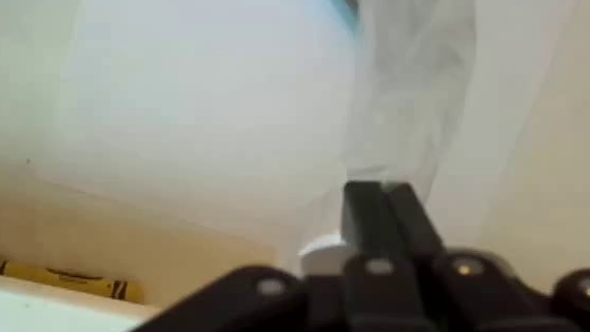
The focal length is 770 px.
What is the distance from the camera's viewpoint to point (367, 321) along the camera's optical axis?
0.346ft

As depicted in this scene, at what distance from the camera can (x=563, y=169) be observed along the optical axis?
1.260ft

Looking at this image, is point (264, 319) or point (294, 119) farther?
point (294, 119)

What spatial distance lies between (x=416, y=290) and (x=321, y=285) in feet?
0.06

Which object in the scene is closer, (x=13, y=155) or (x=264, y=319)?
(x=264, y=319)

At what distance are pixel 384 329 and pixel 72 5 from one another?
0.28 meters

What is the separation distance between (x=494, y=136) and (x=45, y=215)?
22.0 cm

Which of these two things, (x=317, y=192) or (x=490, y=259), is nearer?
(x=490, y=259)

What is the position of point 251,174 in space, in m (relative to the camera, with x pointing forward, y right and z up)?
(0.373, -0.022, -0.004)

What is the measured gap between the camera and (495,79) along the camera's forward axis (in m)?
0.37

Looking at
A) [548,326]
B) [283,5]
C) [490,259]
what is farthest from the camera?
[283,5]

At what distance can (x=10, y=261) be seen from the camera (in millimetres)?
376

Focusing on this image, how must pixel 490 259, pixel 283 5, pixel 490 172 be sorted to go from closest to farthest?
pixel 490 259 → pixel 283 5 → pixel 490 172

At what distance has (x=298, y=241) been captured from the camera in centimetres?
38.5

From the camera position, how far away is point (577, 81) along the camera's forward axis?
37.2 centimetres

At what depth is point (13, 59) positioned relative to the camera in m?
0.35

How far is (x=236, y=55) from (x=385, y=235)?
0.747ft

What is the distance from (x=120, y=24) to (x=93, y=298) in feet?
0.41

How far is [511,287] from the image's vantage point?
126 millimetres

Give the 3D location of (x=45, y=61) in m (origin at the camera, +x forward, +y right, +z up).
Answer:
(0.351, -0.116, 0.049)

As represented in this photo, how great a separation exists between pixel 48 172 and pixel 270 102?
112 mm

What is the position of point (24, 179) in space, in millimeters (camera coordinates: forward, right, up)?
(366, -131, -7)

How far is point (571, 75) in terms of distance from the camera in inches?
14.62
